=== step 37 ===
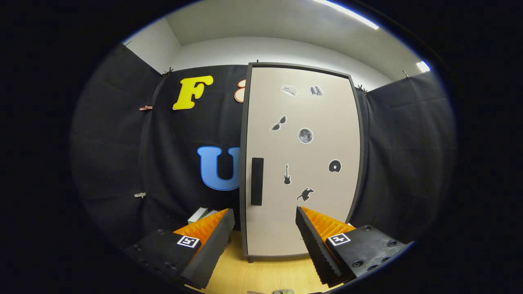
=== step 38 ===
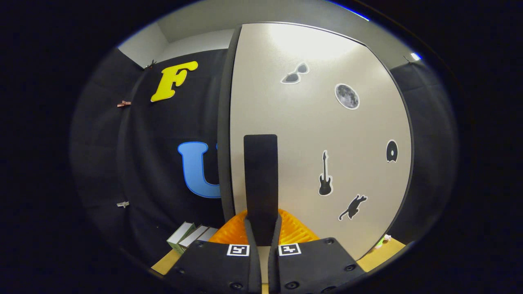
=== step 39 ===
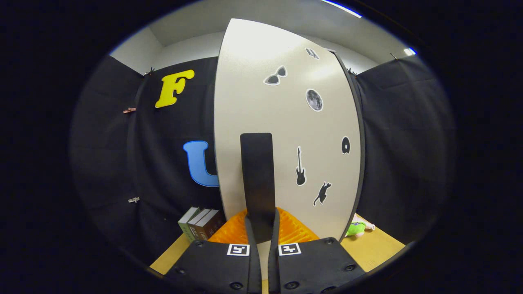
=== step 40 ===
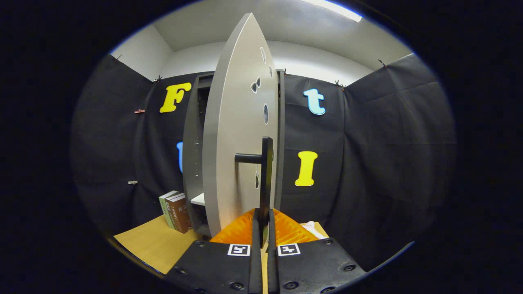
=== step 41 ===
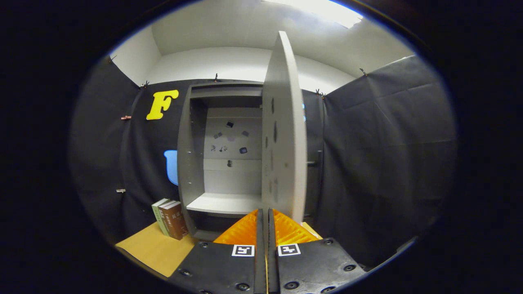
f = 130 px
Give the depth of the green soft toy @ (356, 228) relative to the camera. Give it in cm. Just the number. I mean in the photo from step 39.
37

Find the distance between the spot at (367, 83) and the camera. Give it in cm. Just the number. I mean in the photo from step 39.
72

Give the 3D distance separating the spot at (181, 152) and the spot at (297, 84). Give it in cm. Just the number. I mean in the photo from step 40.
105

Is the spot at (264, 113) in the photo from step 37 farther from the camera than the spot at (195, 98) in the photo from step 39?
Nope

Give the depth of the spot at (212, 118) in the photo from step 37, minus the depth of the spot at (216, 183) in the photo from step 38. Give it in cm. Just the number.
19

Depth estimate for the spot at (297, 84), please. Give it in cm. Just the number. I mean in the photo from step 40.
93

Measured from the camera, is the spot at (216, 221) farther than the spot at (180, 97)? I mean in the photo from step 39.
Nope

